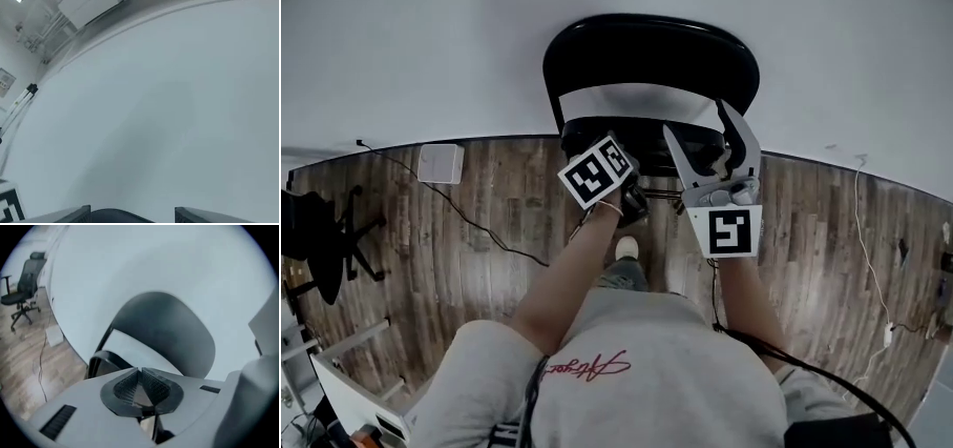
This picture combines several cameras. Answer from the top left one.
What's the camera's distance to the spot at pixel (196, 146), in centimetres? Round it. roughly 29 cm
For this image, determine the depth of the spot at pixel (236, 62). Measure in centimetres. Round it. roughly 38 cm
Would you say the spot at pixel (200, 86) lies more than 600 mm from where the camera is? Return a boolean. false
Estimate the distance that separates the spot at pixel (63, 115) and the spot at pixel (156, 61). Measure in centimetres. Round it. roughly 62 cm
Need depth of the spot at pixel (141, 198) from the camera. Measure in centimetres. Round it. roughly 27 cm
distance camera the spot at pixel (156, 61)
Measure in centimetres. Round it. roughly 58 cm
